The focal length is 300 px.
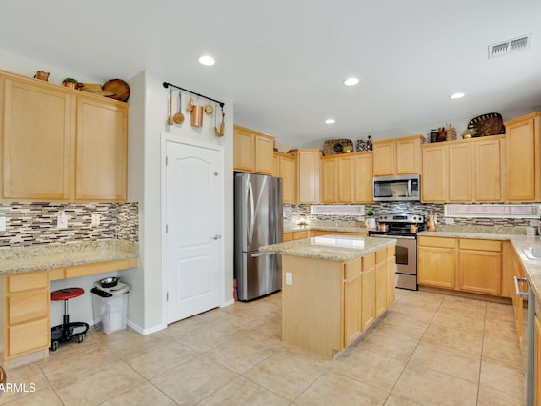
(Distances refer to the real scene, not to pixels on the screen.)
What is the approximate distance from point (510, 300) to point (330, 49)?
3971 millimetres

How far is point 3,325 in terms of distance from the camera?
234cm

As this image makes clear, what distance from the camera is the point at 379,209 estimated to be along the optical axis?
547 centimetres

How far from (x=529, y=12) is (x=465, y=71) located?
92 cm

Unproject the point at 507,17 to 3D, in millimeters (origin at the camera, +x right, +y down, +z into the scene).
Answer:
(1687, -1320, 2098)

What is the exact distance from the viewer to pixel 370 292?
2.95 metres

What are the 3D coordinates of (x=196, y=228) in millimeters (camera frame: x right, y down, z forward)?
(-854, 291, 3450)

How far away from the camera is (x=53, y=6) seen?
2.03 metres

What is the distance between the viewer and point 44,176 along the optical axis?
268cm

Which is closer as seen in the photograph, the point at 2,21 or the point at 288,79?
the point at 2,21

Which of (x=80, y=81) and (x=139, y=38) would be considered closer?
(x=139, y=38)

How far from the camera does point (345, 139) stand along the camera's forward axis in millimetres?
5915

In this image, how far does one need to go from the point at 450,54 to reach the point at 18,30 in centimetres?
357

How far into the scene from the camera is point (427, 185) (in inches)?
185

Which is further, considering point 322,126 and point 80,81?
point 322,126

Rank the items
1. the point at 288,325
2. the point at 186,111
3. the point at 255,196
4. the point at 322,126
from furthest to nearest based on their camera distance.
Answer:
the point at 322,126, the point at 255,196, the point at 186,111, the point at 288,325

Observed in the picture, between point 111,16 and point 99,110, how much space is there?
1114 millimetres

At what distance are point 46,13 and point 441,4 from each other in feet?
8.95

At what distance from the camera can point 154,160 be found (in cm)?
305

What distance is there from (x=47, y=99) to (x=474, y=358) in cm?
435

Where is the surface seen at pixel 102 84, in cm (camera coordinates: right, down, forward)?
(-183, -129, 325)

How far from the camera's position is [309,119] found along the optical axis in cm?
471

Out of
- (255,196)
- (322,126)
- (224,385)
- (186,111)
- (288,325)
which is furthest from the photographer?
(322,126)
